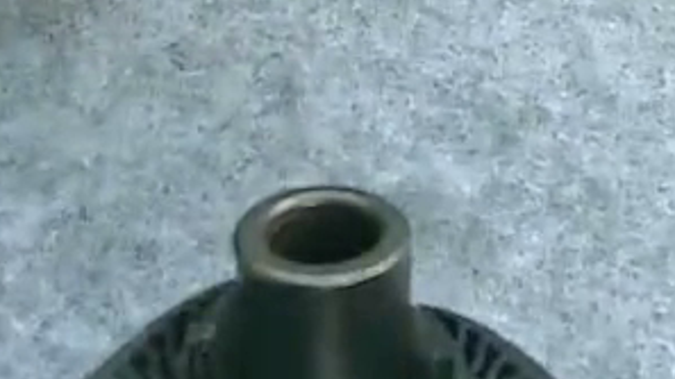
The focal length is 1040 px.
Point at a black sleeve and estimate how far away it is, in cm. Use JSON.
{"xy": [321, 291], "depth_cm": 10.0}
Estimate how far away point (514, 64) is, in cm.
17.4
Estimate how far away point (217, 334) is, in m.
0.11
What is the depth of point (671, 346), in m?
0.16
